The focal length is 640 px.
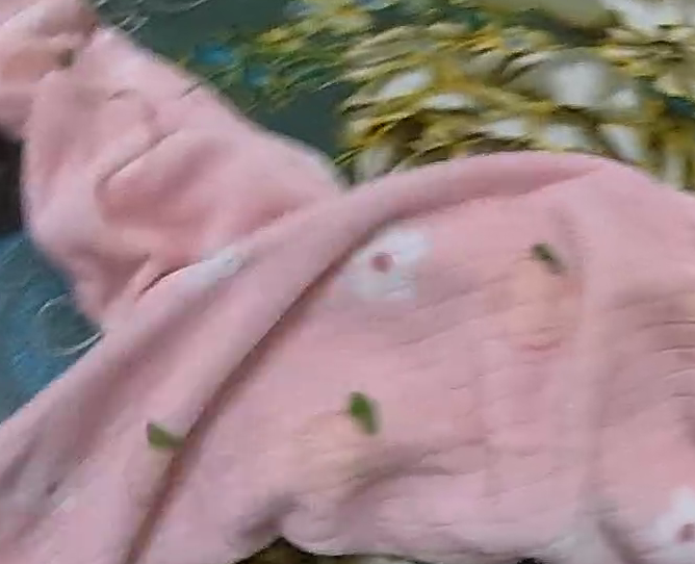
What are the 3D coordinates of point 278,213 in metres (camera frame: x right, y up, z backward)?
(-0.035, 0.036, -0.330)

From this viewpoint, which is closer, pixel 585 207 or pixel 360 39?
pixel 585 207

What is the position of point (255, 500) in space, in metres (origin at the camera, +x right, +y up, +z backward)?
(-0.043, -0.097, -0.279)

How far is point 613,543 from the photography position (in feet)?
0.785

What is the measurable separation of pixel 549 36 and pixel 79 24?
300mm

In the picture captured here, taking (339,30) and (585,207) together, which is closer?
(585,207)

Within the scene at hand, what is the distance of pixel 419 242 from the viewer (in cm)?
28.7

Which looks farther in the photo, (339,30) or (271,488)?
(339,30)

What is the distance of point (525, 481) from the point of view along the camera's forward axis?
10.01 inches

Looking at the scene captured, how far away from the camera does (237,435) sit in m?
0.292

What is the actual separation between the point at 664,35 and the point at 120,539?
436mm

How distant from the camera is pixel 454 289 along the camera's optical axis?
27.9 centimetres

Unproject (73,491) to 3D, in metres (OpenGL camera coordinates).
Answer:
(-0.145, -0.100, -0.300)

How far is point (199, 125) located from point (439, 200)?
149 millimetres

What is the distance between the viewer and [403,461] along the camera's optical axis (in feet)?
0.877

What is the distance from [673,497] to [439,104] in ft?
0.815

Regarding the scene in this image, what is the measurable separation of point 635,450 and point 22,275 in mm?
385

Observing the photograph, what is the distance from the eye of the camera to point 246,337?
11.64 inches

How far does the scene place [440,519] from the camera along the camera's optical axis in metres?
0.258

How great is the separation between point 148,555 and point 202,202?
18.6 cm

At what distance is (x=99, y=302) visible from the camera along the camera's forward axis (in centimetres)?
34.2
